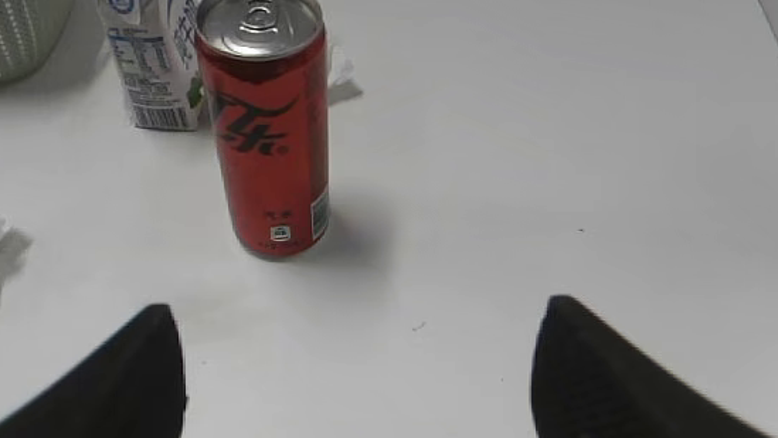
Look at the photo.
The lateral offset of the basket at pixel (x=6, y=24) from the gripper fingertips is 7.7 inches to the left.
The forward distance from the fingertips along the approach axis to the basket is 12.2 inches.
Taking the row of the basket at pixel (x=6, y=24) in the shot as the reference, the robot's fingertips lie below it.
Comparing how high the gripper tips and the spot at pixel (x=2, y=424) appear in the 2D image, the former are higher.
